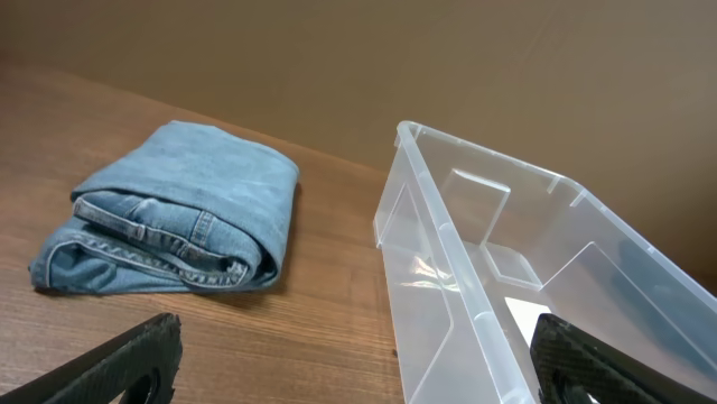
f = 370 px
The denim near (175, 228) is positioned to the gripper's left.
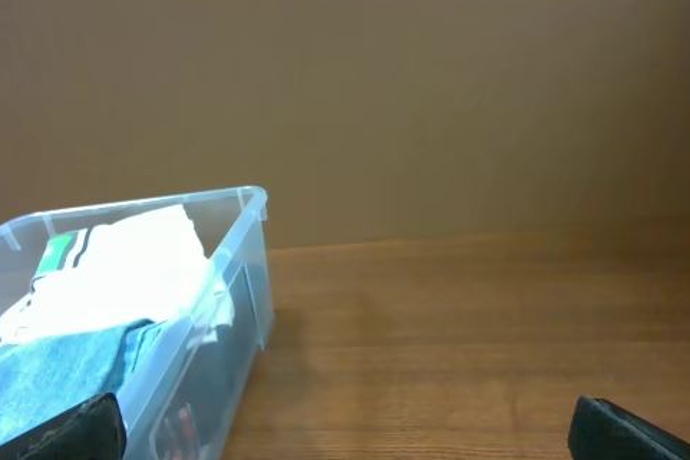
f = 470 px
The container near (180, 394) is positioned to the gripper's left.
